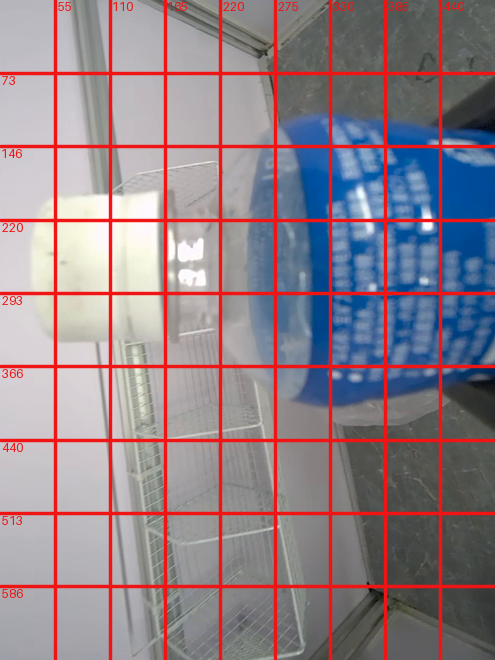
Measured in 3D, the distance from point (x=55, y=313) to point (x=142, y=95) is 25.7 inches.
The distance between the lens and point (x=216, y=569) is 22.8 inches.
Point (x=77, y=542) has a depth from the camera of 18.3 inches.
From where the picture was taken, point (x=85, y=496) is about 18.5 inches away.
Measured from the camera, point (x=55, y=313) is 2.6 inches away.
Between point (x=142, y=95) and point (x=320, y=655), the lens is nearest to point (x=142, y=95).
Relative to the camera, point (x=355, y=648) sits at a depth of 27.5 inches.
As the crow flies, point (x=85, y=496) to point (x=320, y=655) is 18.7 inches.
